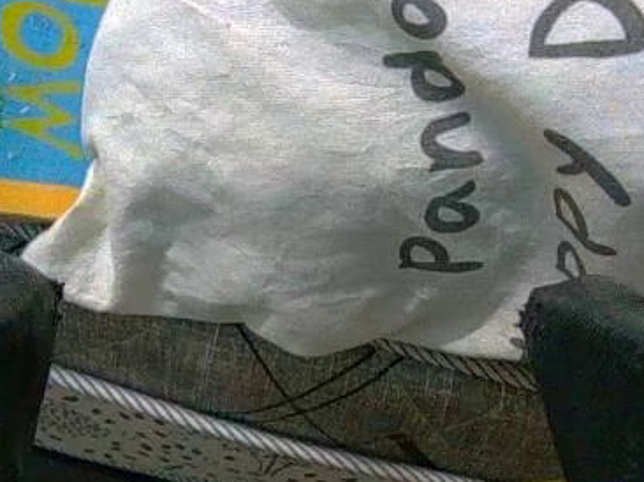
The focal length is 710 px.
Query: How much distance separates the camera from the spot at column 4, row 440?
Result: Its depth is about 7.5 centimeters.
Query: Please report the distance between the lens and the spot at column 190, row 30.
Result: Roughly 21.1 centimeters from the viewpoint.
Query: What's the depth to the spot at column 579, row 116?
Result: Approximately 16.9 centimeters.
